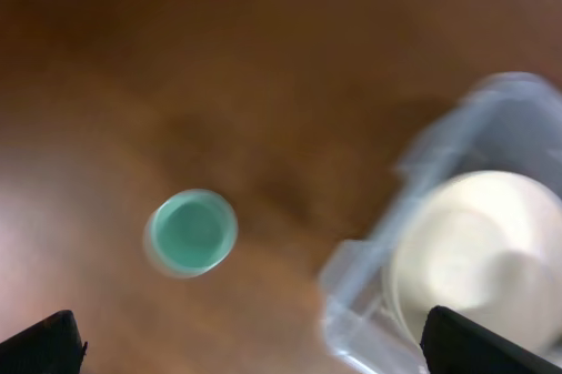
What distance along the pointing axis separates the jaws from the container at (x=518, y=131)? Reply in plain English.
Looks like 26.8 cm.
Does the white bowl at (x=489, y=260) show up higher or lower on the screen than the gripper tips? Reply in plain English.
The white bowl at (x=489, y=260) is higher in the photo.
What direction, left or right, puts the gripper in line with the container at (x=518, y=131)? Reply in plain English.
My answer: right.
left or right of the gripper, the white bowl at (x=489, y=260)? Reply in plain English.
Going by the photo, right.
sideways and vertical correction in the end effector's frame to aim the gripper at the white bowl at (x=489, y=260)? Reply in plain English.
Go 26.5 cm right and 16.9 cm down.
